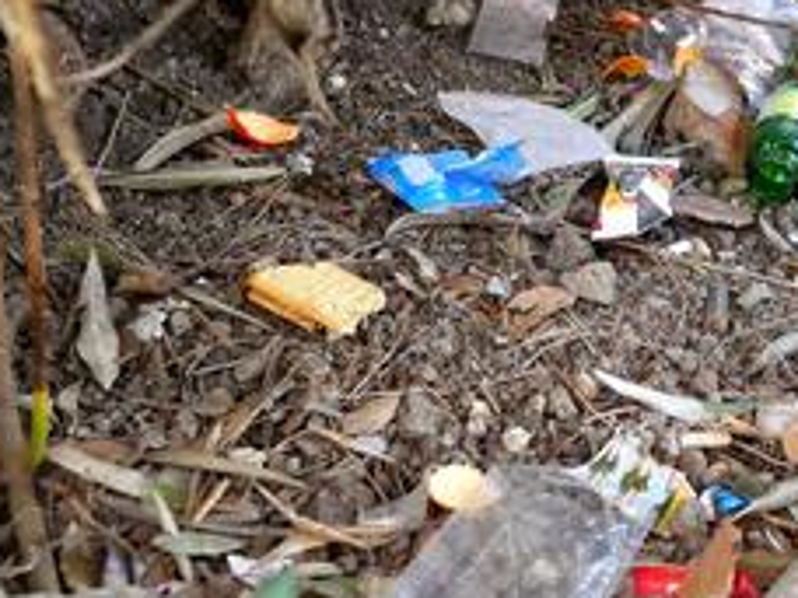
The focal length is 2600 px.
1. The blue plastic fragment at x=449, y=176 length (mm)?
I make the blue plastic fragment at x=449, y=176 about 74 millimeters.
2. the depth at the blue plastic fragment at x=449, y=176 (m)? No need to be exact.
Estimated at 1.34 meters.
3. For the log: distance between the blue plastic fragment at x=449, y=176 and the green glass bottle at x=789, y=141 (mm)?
My estimate is 182 millimeters.
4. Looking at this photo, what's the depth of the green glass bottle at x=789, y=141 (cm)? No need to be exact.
Looks like 138 centimeters.
